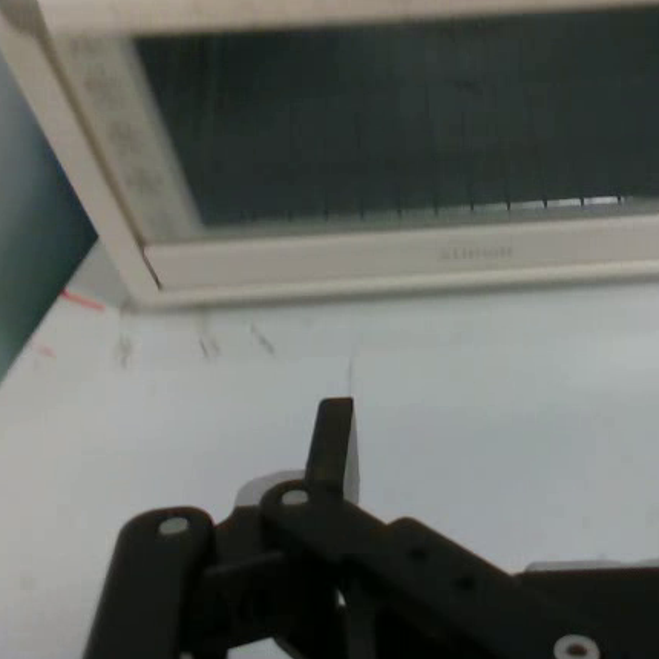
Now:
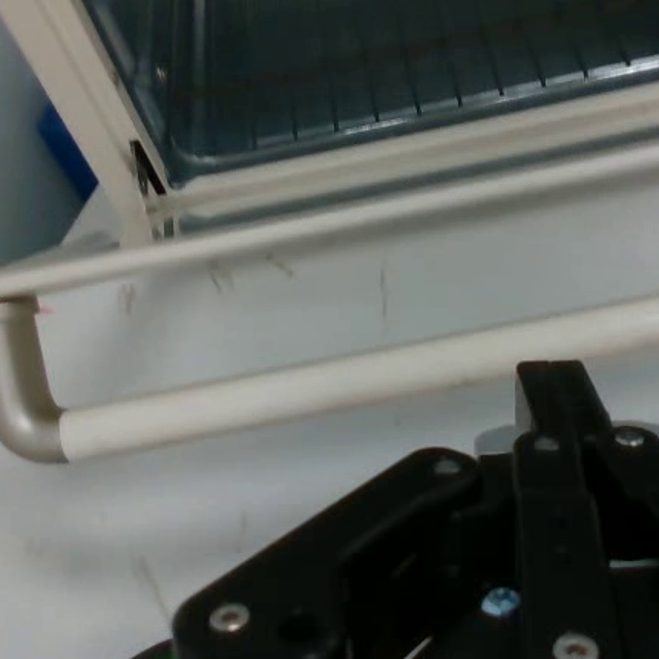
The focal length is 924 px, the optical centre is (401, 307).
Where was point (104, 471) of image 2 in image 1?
[92, 516]
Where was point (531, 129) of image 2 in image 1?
[495, 252]
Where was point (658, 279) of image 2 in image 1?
[584, 403]
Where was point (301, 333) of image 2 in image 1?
[274, 407]
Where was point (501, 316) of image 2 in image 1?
[448, 418]
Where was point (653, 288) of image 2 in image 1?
[579, 411]
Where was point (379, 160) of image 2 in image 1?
[360, 261]
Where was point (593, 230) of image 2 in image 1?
[538, 345]
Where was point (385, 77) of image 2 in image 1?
[374, 180]
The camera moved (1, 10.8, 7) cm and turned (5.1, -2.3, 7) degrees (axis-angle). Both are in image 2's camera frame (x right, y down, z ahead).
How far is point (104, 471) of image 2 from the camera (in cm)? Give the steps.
Match in image 1: (92, 516)
Lens distortion: small
With the camera's turn undone = (92, 516) rotated by (-5.1, 2.3, -7) degrees = (158, 636)
Parallax in y = 636 - 471 = 165 px
Pixels from centre = 636 - 307 = 329 px
Depth = (focal length × move down - pixels from centre × move ahead) / parallax = (924 × 10.8 - 329 × 7) / 165 = (9979.2 - 2303) / 165 = 7676.2 / 165 = 46.5 cm
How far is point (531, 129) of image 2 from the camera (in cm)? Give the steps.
Match in image 1: (495, 252)
Lens distortion: small
With the camera's turn undone = (495, 252) rotated by (-5.1, 2.3, -7) degrees = (530, 321)
Parallax in y = 321 - 129 = 192 px
Pixels from centre = 321 - 307 = 14 px
Depth = (focal length × move down - pixels from centre × move ahead) / parallax = (924 × 10.8 - 14 × 7) / 192 = (9979.2 - 98) / 192 = 9881.2 / 192 = 51.5 cm
